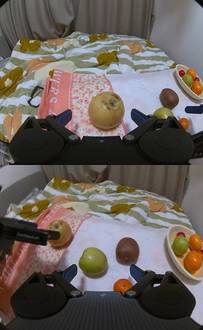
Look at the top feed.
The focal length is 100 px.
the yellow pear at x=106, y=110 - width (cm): 6.7
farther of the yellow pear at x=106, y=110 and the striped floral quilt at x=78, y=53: striped floral quilt
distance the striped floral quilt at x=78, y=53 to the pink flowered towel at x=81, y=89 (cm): 53.4
